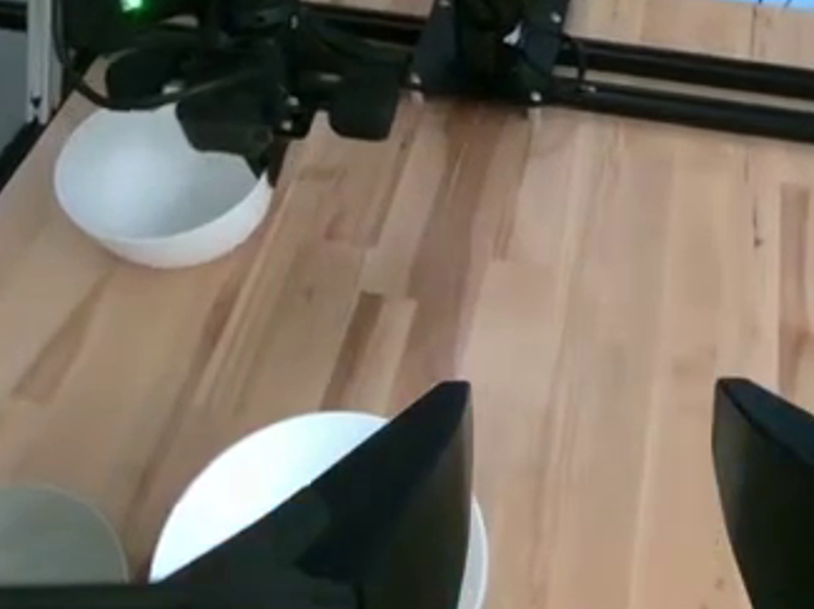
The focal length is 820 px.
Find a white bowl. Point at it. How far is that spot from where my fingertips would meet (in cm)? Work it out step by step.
Where the fingertips would meet: at (603, 414), depth ≈ 10.9 cm
White bowl: at (164, 196), depth ≈ 64.9 cm
Ahead = object depth - fingertip depth = 64.9 - 10.9 = 54.0 cm
Right of the fingertips ≈ -29.9 cm
Down from the fingertips ≈ -8.2 cm
Distance = √(ahead² + right² + down²) = √(54.0² + (-29.9)² + (-8.2)²) = 62.3 cm
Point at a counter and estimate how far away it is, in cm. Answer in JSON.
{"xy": [662, 299], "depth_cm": 60.9}
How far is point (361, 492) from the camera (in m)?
0.072
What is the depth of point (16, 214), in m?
0.639
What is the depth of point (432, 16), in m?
0.741
